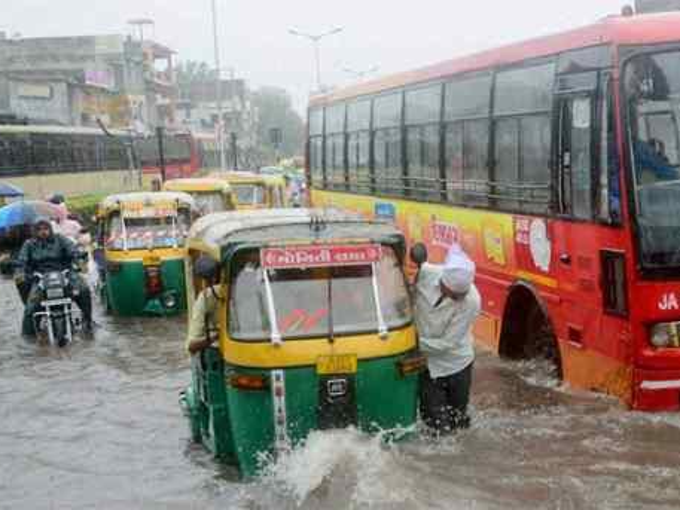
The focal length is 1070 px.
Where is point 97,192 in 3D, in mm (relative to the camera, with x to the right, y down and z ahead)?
(-8196, -2113, 36475)

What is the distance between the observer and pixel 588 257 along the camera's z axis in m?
7.79

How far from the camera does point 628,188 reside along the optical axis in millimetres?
7163

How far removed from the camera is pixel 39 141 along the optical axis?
31.3 meters

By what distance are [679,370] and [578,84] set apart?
2.23 meters

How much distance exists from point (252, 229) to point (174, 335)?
6.73 meters

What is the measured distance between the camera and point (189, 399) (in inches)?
316

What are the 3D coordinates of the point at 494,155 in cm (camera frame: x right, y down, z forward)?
(140, -90, 964)

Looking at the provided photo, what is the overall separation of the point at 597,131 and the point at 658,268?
1.10 metres

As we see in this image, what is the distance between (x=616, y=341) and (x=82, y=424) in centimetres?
462

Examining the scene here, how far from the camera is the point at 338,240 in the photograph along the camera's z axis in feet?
22.1

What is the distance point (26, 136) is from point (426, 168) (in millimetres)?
21041

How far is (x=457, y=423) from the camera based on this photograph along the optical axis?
24.3 feet

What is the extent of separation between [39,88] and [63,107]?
154 cm

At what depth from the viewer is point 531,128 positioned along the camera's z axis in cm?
884

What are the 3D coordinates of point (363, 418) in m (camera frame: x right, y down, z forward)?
(0.14, 0.99, 6.47)

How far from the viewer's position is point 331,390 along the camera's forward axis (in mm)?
6365

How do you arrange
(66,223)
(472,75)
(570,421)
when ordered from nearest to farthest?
(570,421), (472,75), (66,223)

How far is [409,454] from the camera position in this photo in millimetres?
6844

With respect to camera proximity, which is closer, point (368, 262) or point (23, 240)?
point (368, 262)

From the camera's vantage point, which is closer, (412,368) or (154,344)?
(412,368)

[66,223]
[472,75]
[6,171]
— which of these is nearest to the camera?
[472,75]
